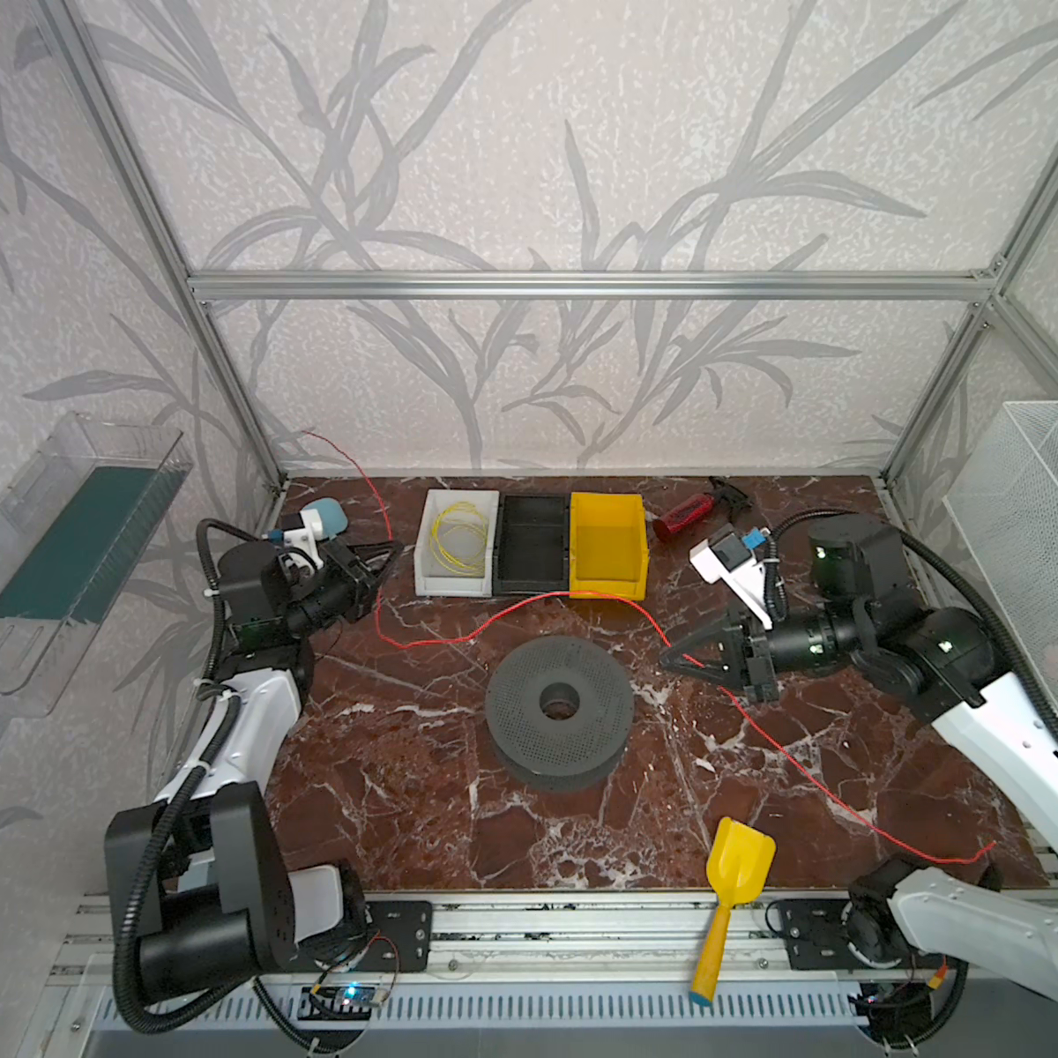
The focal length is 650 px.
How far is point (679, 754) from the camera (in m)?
0.90
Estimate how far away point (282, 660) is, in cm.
62.6
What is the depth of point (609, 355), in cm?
109.4
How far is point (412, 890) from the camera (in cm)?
79.1
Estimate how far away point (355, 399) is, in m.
1.15
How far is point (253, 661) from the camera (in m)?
0.63
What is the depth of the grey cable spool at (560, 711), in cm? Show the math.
Real size ≈ 21.0 cm
Opposite edges: (504, 656), (615, 766)
Size in pixels = sqrt((615 - 504)^2 + (766 - 656)^2) = 156 px
Distance = focal length * real size / size in pixels = 650 * 21.0 / 156 = 87.5 cm
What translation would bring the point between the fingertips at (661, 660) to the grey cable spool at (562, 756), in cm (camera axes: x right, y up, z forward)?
-9.2, -16.1, 20.2
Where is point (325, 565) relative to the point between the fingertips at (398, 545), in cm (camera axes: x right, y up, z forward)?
-6.6, -2.2, -7.6
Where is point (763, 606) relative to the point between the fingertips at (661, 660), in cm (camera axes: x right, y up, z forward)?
7.9, 5.9, -5.8
